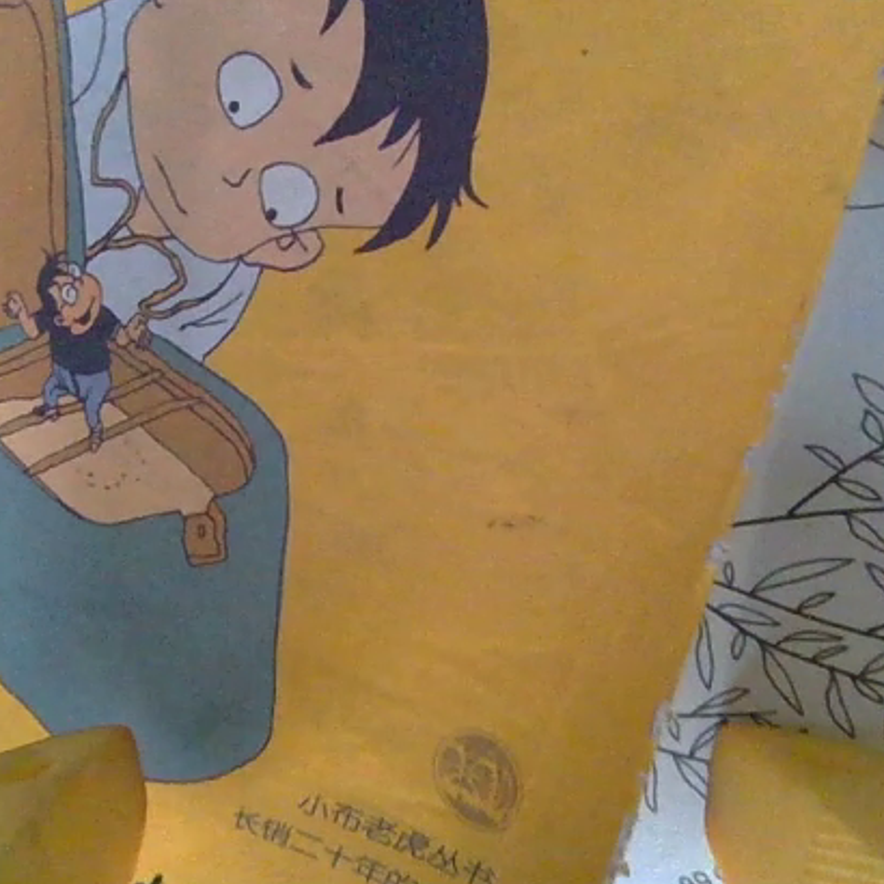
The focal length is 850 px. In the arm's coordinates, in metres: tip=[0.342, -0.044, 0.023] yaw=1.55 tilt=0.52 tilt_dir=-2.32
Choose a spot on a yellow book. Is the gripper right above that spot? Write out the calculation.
Yellow book: pixel (270, 326)
Where the gripper would land: (428, 766)
Gap right in the image ≈ -0.014 m
Gap up in the image ≈ 0.049 m
Image right, in the arm's axes = (cos(yaw), sin(yaw)) = (cos(1.55), sin(1.55)) = (0.021, 1.000)
Image up, in the arm's axes = (-sin(yaw), cos(yaw)) = (-1.000, 0.021)
Move = gap right × image right + gap up × image up = -0.014 × (0.021, 1.000) + 0.049 × (-1.000, 0.021) = (-0.049, -0.013) m
Target = tip + move = (0.342, -0.044) + (-0.049, -0.013) = (0.293, -0.057) m
Distance to move = √((-0.049)² + (-0.013)²) = 0.051 m
Lined up (within 0.02 m)? 0.051 ≥ 0.02, so no
